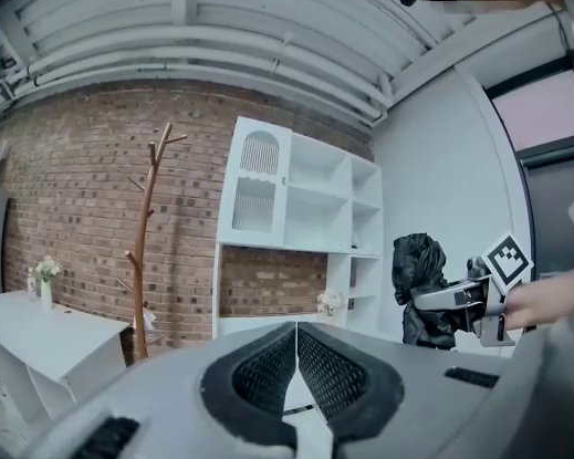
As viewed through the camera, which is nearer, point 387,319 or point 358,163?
point 358,163

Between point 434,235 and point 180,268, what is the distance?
1.666m

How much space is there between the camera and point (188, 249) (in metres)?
0.908

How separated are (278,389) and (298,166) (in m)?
1.185

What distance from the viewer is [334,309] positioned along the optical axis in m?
0.879

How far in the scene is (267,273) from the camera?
104.3cm

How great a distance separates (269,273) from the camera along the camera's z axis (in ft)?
3.436

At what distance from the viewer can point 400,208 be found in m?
1.234

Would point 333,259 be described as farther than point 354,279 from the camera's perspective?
No

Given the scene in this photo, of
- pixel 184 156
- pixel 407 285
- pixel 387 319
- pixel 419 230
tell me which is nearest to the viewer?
pixel 407 285

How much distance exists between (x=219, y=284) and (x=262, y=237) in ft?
1.529

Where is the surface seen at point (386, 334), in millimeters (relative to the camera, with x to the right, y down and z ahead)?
(630, 661, 842)

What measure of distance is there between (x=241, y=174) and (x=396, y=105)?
1739 millimetres

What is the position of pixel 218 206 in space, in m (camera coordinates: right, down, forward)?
(-0.423, -0.147, 1.000)

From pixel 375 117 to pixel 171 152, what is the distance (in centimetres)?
167.2

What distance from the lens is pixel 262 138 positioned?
0.815m

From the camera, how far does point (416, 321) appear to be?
0.640 feet

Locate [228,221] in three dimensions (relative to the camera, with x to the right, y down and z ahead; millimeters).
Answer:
(-248, -35, 694)

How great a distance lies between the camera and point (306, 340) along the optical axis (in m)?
0.089

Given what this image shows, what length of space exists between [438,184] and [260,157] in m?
1.226

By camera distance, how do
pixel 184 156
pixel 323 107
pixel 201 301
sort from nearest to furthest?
pixel 201 301 < pixel 184 156 < pixel 323 107

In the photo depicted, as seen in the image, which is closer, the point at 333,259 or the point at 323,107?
the point at 333,259

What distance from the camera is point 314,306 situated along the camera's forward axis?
1126mm
